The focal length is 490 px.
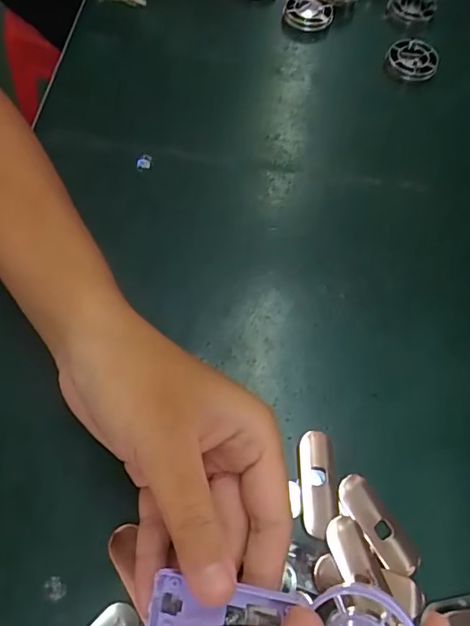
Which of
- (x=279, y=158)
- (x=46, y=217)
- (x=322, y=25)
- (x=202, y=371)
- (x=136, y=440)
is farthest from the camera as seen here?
(x=322, y=25)

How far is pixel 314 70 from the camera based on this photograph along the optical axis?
38.8cm

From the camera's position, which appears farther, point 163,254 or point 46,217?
point 163,254

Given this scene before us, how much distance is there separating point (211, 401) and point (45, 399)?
121mm

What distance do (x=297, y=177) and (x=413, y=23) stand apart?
200 mm

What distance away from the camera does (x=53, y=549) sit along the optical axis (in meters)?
0.23

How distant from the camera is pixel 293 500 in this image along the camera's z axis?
0.24m

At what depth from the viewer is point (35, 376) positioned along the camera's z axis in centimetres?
27.2

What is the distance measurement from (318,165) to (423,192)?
0.249 ft

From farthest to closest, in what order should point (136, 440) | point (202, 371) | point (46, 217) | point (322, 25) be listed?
point (322, 25) → point (46, 217) → point (202, 371) → point (136, 440)

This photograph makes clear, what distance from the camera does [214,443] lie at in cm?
19.6

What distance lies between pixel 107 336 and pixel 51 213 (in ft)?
0.27

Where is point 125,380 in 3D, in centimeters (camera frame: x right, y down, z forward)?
(-4.1, 2.5, 18.4)

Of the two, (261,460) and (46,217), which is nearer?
(261,460)

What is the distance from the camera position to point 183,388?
191 mm

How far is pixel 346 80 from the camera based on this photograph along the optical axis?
38.5 cm

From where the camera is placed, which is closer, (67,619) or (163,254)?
(67,619)

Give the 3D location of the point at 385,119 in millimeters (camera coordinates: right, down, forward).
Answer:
(113, -145, 366)

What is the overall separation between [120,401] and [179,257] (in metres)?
0.20

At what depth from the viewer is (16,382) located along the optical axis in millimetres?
270

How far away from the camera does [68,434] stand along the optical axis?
0.26 m

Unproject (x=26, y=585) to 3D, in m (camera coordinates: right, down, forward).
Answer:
(-0.096, 0.126, 0.224)
